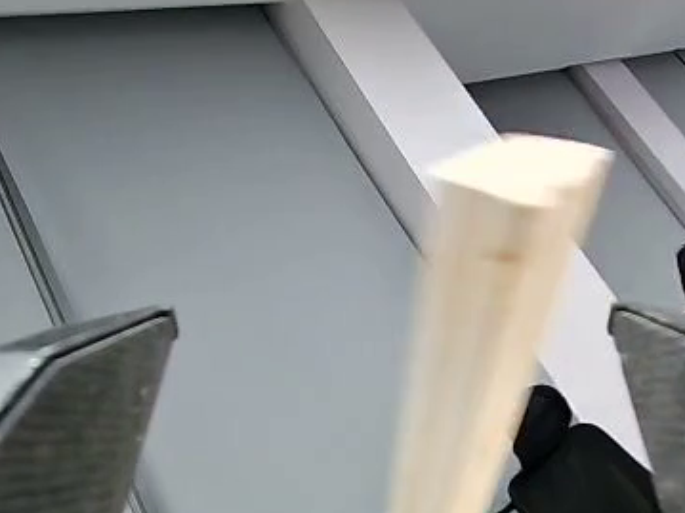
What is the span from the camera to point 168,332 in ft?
0.33

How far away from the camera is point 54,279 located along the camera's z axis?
1.47m

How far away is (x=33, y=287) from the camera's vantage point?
1445 millimetres

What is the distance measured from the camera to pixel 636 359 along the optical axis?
0.281 ft

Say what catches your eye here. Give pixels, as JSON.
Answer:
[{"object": "wooden bar", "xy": [477, 363]}]

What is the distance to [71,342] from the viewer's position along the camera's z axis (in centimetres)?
7.5
